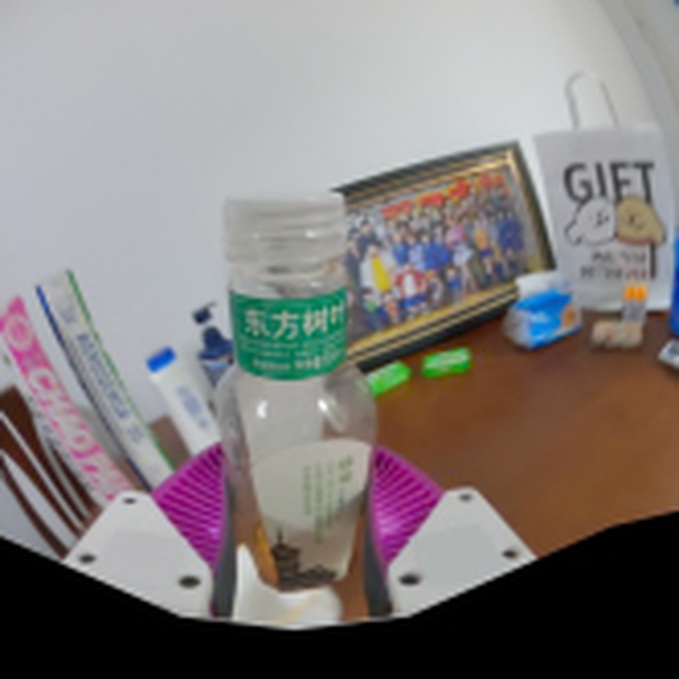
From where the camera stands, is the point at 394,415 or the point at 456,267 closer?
the point at 394,415

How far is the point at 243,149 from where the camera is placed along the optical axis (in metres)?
0.604

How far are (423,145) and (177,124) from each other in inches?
19.99

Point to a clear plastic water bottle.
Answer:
[296, 402]

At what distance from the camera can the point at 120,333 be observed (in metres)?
0.688

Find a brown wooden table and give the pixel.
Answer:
[595,464]

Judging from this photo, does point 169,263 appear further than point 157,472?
Yes

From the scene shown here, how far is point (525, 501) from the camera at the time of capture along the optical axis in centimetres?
32.1

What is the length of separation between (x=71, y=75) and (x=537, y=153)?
1.013 metres

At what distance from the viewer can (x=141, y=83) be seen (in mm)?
508

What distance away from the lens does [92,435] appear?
1.320 ft

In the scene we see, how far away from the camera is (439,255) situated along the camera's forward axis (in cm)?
67.3

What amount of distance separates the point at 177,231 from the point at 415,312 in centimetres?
49.9

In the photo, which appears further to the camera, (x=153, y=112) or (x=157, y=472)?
(x=153, y=112)

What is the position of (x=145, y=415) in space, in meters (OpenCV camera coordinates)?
(-0.463, 0.195, 0.763)

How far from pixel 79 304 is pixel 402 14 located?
87.9 centimetres

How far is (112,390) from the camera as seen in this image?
448mm

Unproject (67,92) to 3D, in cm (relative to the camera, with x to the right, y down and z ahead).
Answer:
(-59.5, -54.5, 46.5)

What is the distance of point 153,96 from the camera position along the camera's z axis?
526mm
